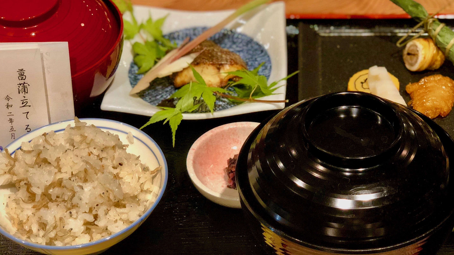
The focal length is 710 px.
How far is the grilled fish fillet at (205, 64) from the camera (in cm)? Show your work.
Edge pixels: (170, 76), (247, 68)
Actual span ≈ 6.4 cm
Span in pixels = √((247 - 170)² + (76 - 68)²) = 77 px
Distance = focal length · actual span / span in pixels = 710 · 6.4 / 77 = 59.0 cm
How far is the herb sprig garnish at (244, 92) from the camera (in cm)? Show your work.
Edge pixels: (141, 127), (297, 72)
Actual span ≈ 12.8 cm
Span in pixels = √((297 - 141)² + (127 - 72)²) = 165 px
Distance = focal length · actual span / span in pixels = 710 · 12.8 / 165 = 55.1 cm
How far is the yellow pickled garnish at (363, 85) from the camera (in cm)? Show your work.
Edge pixels: (349, 79), (399, 83)
Actual span ≈ 4.3 cm
Span in pixels = √((399 - 349)² + (83 - 79)²) = 50 px
Distance = focal length · actual span / span in pixels = 710 · 4.3 / 50 = 61.1 cm
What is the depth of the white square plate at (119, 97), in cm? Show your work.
Edge pixels: (103, 95), (285, 90)
Actual span ≈ 16.1 cm
Span in pixels = √((285 - 103)² + (95 - 90)²) = 182 px
Distance = focal length · actual span / span in pixels = 710 · 16.1 / 182 = 62.8 cm
